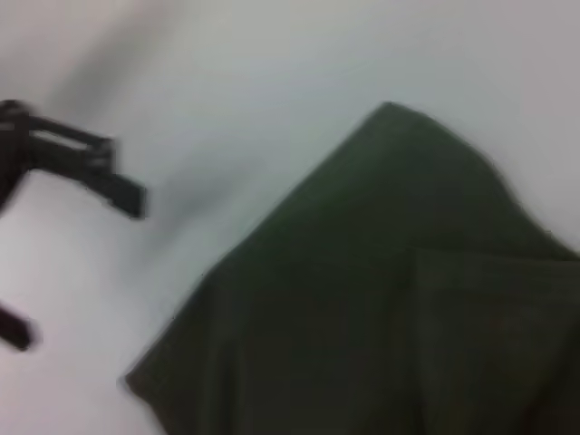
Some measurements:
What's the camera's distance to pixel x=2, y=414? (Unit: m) 0.378 meters.
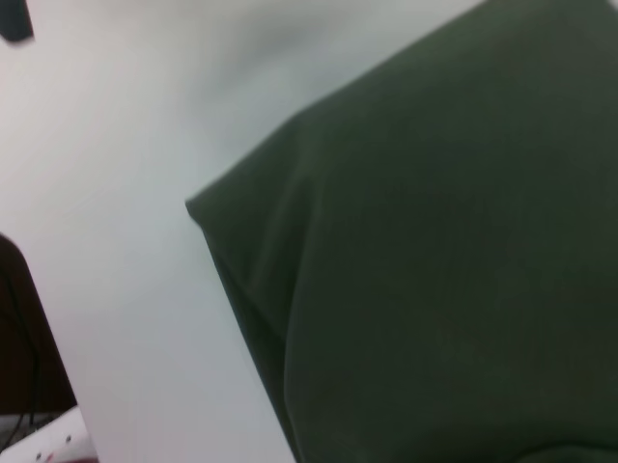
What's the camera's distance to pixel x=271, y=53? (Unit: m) 0.377 meters.
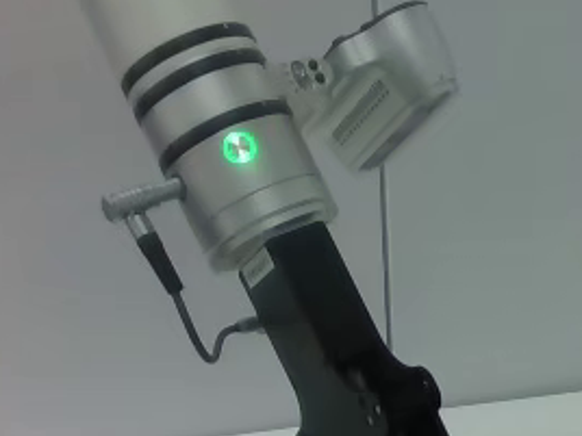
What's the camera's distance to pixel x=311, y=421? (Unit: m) 0.564 meters.
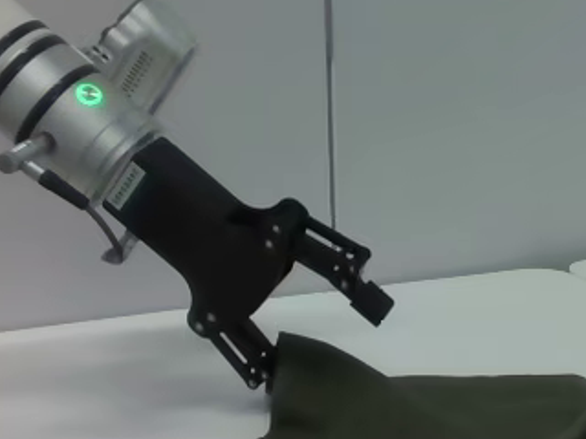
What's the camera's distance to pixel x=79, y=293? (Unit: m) 0.819 meters.
